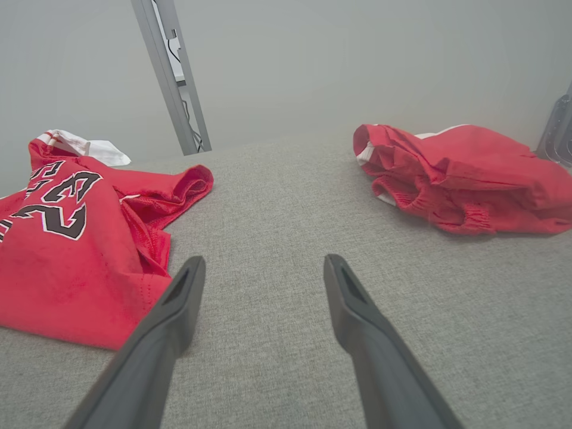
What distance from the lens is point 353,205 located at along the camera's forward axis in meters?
0.260

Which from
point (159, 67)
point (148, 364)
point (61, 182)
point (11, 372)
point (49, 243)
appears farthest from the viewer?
point (159, 67)

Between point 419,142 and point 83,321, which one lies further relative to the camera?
point 419,142

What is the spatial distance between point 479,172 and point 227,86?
57.2 centimetres

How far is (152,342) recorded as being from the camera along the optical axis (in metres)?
0.065

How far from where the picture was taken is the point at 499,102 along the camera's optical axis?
0.796 meters

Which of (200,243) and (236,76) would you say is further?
(236,76)

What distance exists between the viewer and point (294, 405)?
0.450ft

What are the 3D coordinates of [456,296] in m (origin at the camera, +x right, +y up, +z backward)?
(0.102, -0.049, -0.181)

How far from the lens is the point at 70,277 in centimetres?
20.0

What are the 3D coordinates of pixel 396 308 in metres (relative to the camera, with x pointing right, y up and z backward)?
(0.065, -0.056, -0.176)

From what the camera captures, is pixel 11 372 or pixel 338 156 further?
pixel 338 156

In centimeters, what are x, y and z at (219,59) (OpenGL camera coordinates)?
(-13.7, 31.6, -61.4)

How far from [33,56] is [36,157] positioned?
34.2 cm

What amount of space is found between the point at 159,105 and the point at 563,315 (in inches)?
27.27

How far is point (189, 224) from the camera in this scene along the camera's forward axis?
0.835ft

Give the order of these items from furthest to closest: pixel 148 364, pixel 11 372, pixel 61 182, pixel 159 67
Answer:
pixel 159 67
pixel 61 182
pixel 11 372
pixel 148 364

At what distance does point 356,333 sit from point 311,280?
0.394ft

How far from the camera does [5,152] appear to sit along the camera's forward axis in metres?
0.591

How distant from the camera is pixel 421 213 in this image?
0.723 feet

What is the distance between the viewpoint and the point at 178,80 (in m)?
0.621

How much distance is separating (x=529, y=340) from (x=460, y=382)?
0.048 metres

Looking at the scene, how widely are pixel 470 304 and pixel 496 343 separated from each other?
25 mm
